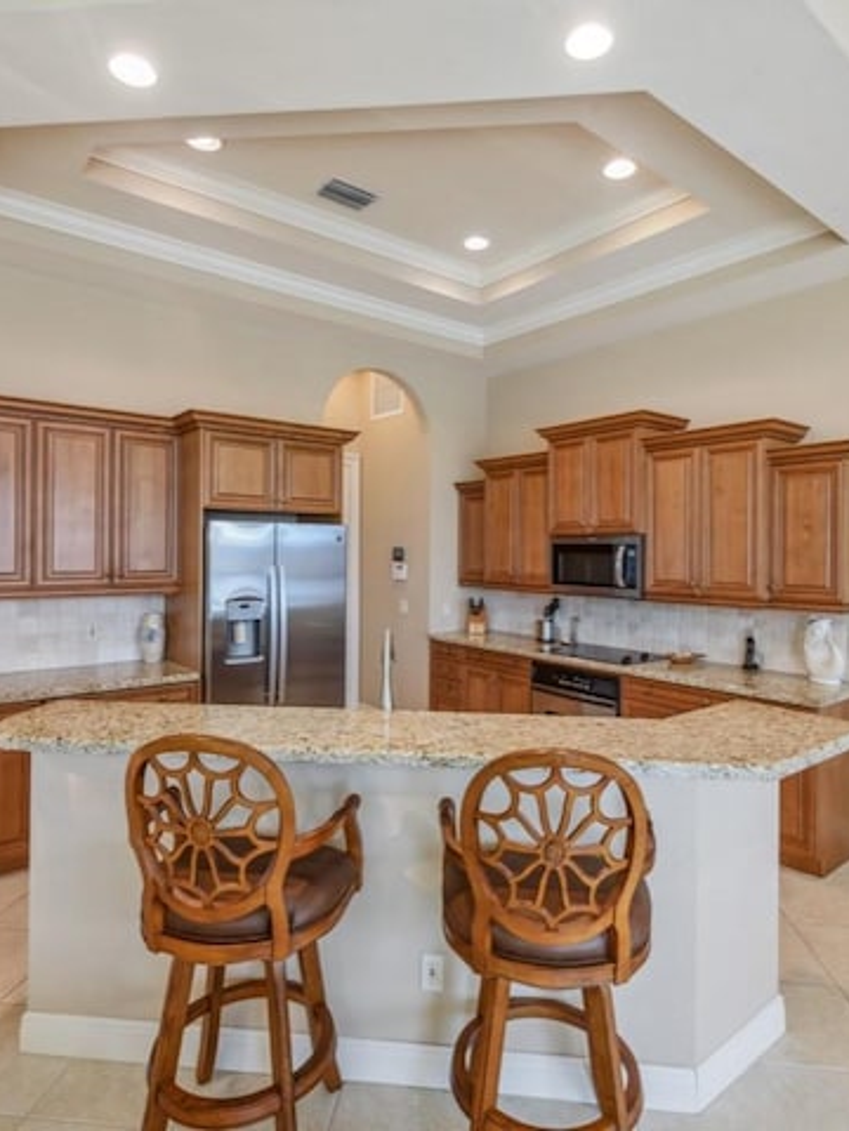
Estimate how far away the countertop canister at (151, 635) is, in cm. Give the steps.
Opposite edges: (152, 611), (152, 664)
Physical size ≈ 31.1 cm
Size in pixels = 664 - 611 = 53 px
Focal length ≈ 730 px
Distance from the camera = focal length * physical size / size in pixels = 730 * 31.1 / 53 = 428.4 cm
